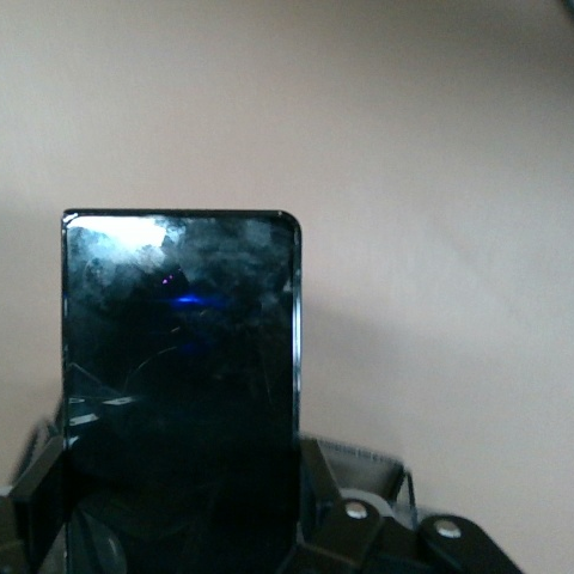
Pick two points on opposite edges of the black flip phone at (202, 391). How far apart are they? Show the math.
Real size ≈ 7.1 cm
Opposite edges: (65, 391), (298, 391)
Size in the image = 298 - 65 = 233 px
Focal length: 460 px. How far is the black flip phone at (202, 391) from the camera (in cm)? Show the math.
Depth = focal length * real size / size in the image = 460 * 7.1 / 233 = 14.0 cm
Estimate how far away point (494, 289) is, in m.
0.320
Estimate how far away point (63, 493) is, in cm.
13.7
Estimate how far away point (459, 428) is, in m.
0.333
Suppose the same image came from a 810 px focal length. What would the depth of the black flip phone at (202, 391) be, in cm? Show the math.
Depth = focal length * real size / size in the image = 810 * 7.1 / 233 = 24.7 cm
